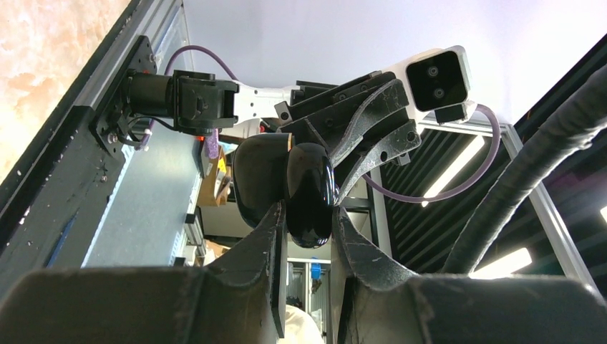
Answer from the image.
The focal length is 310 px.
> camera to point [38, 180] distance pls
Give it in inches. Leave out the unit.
11.8
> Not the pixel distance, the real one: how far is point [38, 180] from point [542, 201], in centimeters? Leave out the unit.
98.5
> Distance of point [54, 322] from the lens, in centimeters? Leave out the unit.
3.2
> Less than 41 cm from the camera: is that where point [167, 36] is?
no
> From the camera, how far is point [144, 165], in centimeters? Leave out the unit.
54.2
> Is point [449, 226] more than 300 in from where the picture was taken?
no
